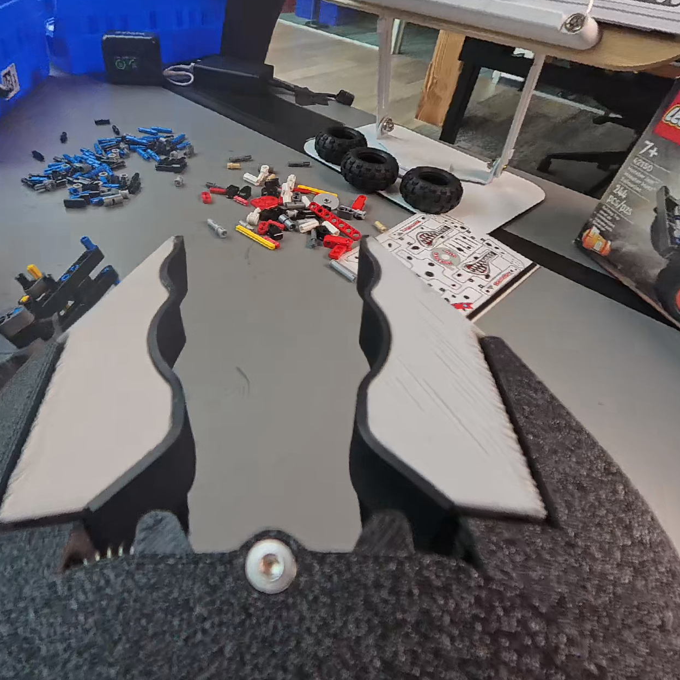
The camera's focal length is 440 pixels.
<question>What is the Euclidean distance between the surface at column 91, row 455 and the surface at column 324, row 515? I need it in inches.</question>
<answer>6.3 inches</answer>
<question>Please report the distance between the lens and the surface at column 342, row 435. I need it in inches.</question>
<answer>9.4 inches</answer>
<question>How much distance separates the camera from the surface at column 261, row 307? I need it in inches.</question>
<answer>11.5 inches</answer>
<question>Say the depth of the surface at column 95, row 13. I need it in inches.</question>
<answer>19.3 inches</answer>
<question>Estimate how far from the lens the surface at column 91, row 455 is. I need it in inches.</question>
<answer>2.6 inches</answer>
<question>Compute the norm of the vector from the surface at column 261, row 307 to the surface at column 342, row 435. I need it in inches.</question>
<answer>4.1 inches</answer>
